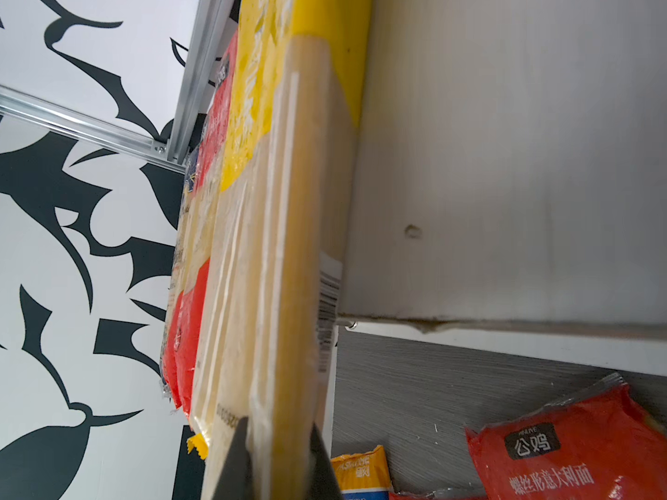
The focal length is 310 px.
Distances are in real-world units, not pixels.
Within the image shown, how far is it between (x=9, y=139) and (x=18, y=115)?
0.041m

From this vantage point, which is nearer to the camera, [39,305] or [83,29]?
[83,29]

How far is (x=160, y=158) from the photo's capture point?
1.871 ft

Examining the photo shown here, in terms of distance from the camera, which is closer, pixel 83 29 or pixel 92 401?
pixel 83 29

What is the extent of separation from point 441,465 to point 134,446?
492 mm

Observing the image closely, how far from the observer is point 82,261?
0.481 m

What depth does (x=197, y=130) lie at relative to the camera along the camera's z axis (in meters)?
0.517

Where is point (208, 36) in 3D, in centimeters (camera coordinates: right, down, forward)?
(-14.8, -23.3, 35.0)

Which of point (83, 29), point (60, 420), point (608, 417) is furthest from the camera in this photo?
point (60, 420)

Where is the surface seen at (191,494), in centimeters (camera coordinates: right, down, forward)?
(-26.0, 42.0, 52.2)

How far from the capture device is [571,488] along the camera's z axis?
0.297m

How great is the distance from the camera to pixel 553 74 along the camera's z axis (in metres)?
0.071

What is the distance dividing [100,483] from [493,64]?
683mm

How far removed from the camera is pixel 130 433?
1.578 ft

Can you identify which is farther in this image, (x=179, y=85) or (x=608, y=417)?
(x=179, y=85)

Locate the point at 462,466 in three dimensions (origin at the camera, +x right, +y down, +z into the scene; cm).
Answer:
(16.0, 26.0, 42.0)

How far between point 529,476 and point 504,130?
36.9 cm

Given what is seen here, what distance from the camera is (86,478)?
43.4cm

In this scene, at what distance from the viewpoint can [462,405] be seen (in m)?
0.437

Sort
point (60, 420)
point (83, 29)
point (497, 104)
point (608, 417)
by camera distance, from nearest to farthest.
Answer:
point (497, 104)
point (608, 417)
point (83, 29)
point (60, 420)

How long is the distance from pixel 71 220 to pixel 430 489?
0.693 meters

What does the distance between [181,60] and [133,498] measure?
65.4 centimetres

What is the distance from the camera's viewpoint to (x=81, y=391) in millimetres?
449
